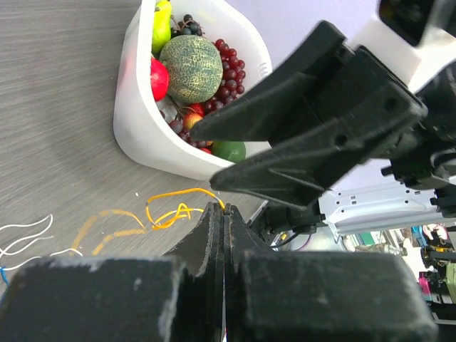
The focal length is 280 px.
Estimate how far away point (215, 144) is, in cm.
51.5
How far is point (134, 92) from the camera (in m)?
0.349
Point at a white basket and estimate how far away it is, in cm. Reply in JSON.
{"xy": [144, 137], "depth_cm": 38.0}
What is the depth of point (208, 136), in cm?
20.6
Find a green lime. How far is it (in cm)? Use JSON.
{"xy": [231, 151], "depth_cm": 50.3}
